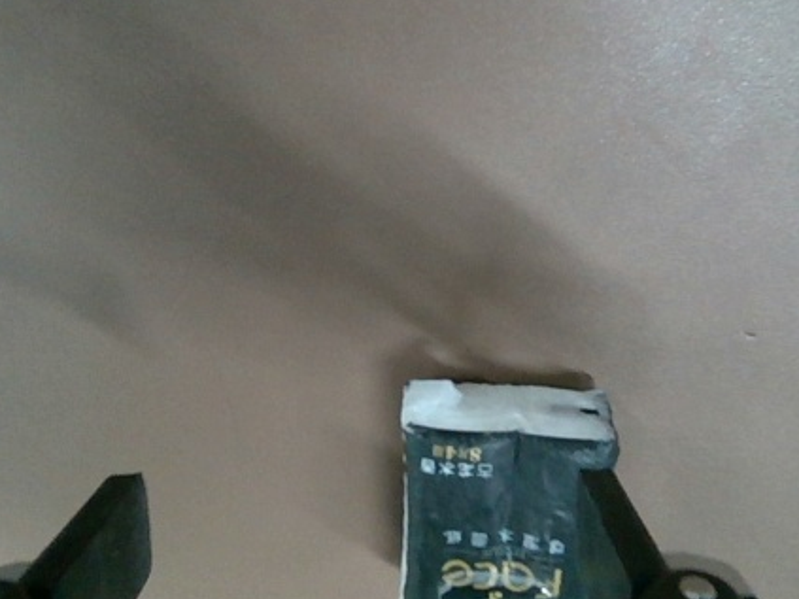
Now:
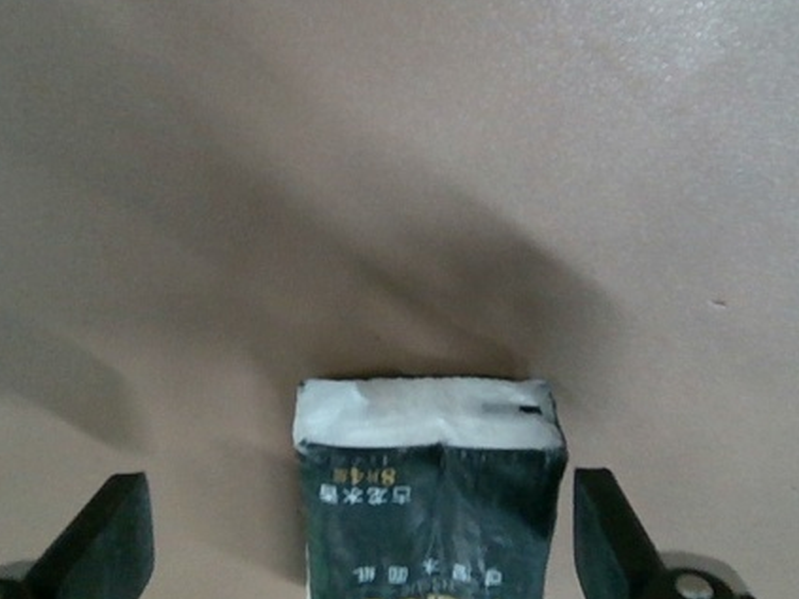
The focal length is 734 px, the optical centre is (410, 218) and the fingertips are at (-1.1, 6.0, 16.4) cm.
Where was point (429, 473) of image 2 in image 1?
[507, 455]
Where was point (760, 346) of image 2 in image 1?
[787, 373]
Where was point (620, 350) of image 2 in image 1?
[666, 370]
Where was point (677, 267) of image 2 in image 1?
[713, 302]
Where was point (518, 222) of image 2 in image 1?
[581, 259]
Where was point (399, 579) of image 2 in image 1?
[480, 543]
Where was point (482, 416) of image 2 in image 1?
[551, 414]
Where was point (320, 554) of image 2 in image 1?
[418, 517]
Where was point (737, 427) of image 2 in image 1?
[768, 443]
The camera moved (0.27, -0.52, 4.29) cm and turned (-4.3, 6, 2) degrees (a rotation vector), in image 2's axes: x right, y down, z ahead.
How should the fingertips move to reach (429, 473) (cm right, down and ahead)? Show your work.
In image 1: (507, 455)
Lens distortion: small
Without the rotation = (507, 455) rotated by (4.3, -6, -2) degrees = (435, 392)
Shift in y = 392 - 473 = -81 px
Pixels from centre = 392 - 218 = 174 px
Depth = (focal length * move down - pixels from centre * move ahead) / shift = (734 * (-0.52) - 174 * 4.29) / (-81) = (-381.68 - 746.46) / (-81) = -1128.14 / (-81) = 13.9 cm
Right of the camera = (x - centre x) * depth / focal length = (429 - 410) * 13.9 / 734 = 0.4 cm
Down from the camera = (y - centre y) * depth / focal length = (473 - 218) * 13.9 / 734 = 4.8 cm
Offset = (right, down, depth) - fingertips = (0.4, 4.8, 13.9) - (-1.1, 6.0, 16.4) = (1.5, -1.2, -2.5) cm
Would closing now pinch that exact spot? maybe
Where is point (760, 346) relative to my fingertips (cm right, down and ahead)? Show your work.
In image 1: (787, 373)
Lens distortion: small
Without the rotation = (787, 373) rotated by (4.3, -6, -2) degrees = (695, 299)
Shift in x = 695 - 760 = -65 px
Pixels from centre = 695 - 410 = 285 px
Depth = (focal length * move right - pixels from centre * move ahead) / shift = (734 * 0.27 - 285 * 4.29) / (-65) = (198.18 - 1222.65) / (-65) = -1024.47 / (-65) = 15.8 cm
Right of the camera = (x - centre x) * depth / focal length = (760 - 410) * 15.8 / 734 = 7.5 cm
Down from the camera = (y - centre y) * depth / focal length = (346 - 218) * 15.8 / 734 = 2.8 cm
Offset = (right, down, depth) - fingertips = (7.5, 2.8, 15.8) - (-1.1, 6.0, 16.4) = (8.6, -3.2, -0.6) cm
Would closing now pinch that exact spot? no
